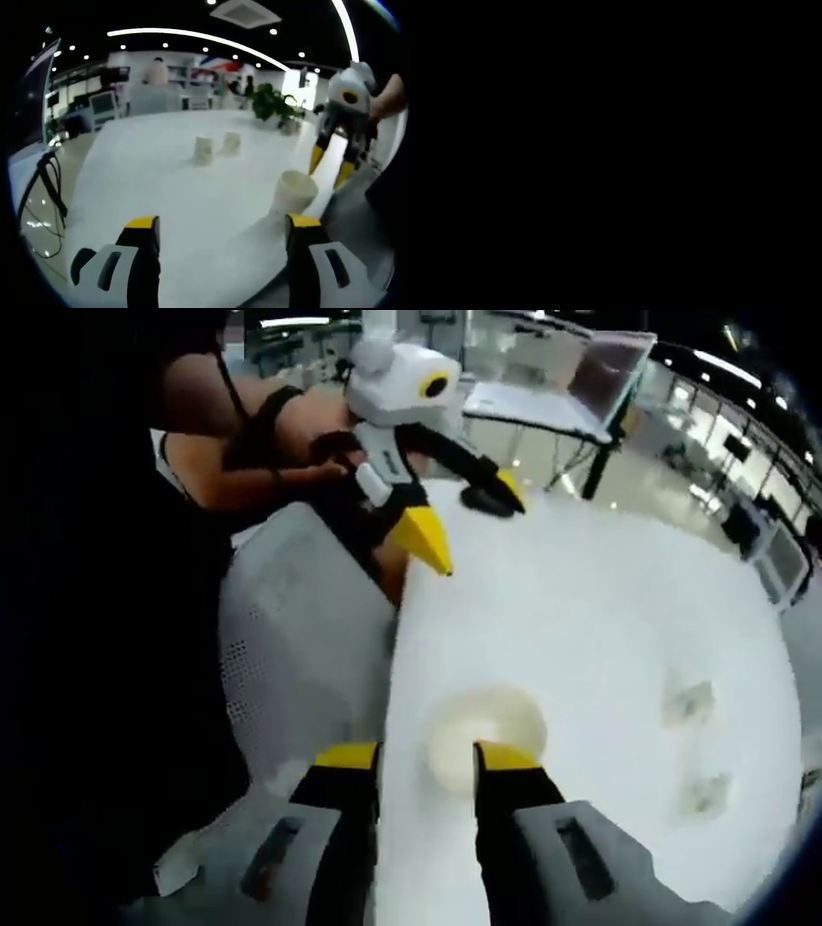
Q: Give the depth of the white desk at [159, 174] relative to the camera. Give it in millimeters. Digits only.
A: 360
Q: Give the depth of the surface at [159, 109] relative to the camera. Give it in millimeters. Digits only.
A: 1122
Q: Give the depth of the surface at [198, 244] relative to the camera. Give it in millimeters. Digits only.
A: 192
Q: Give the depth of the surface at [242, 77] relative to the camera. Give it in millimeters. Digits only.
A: 5421
